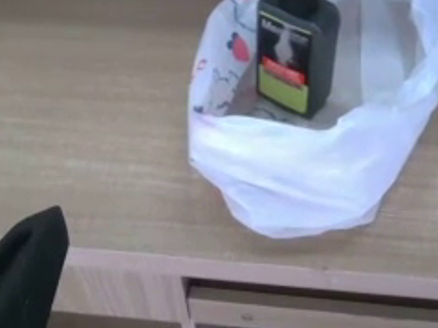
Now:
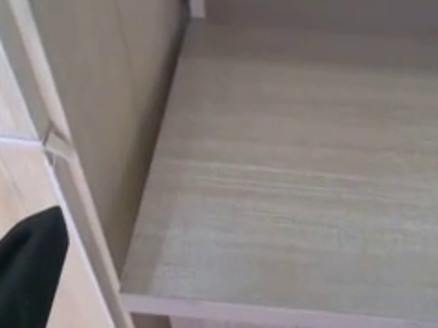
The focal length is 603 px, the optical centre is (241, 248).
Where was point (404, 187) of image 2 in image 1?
[76, 130]
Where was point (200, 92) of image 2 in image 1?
out of view
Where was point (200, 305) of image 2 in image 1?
out of view
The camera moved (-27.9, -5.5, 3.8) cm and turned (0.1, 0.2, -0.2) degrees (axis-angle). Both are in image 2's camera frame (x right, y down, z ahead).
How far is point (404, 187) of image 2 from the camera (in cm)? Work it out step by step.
Same point in image 1: (76, 130)
Lens distortion: small
Without the rotation = (76, 130) rotated by (-0.1, -0.2, 0.2) degrees = (74, 130)
Parallax in x = 74 - 404 = -330 px
Pixels from centre = 74 - 241 = -167 px
Depth = (focal length × move right - pixels from centre × move ahead) / parallax = (603 × (-27.9) - (-167) × 3.8) / (-330) = (-16823.7 - (-634.6)) / (-330) = -16189.1 / (-330) = 49.1 cm
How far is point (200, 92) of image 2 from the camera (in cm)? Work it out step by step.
Same point in image 1: out of view, so can't triangulate
Estimated depth ≈ 54.8 cm
